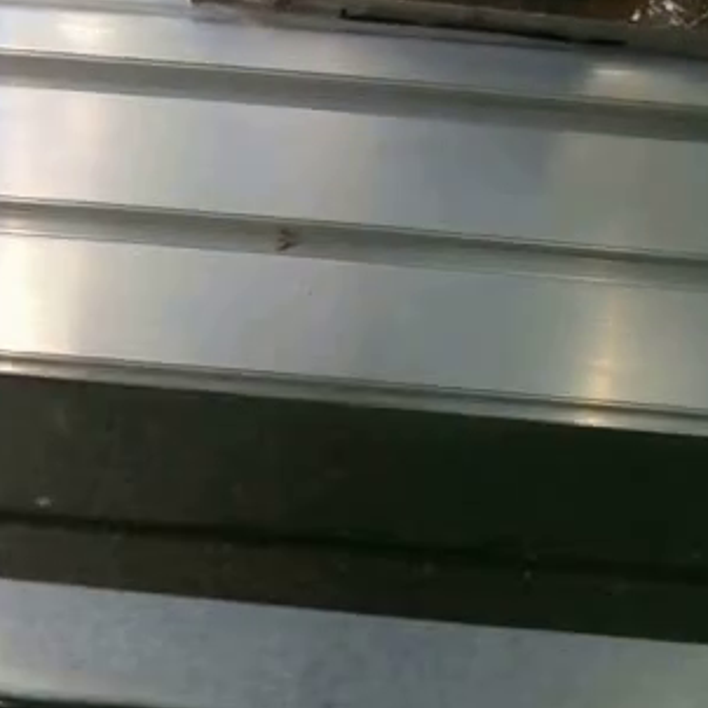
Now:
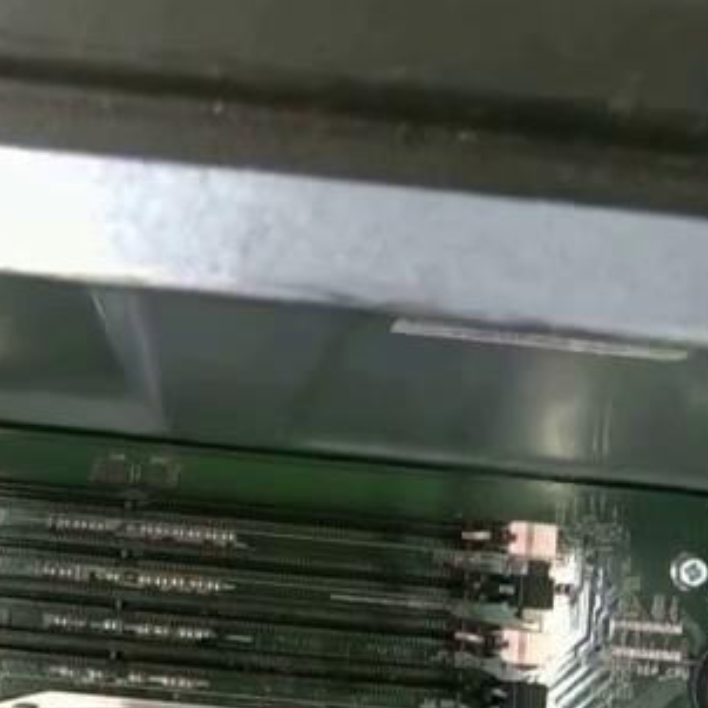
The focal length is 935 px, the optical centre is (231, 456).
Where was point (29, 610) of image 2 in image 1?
out of view
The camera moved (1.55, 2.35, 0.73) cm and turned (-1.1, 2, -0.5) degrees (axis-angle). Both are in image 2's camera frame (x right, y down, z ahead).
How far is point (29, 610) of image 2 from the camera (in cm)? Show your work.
Same point in image 1: out of view, so can't triangulate
Depth ~ 19.0 cm
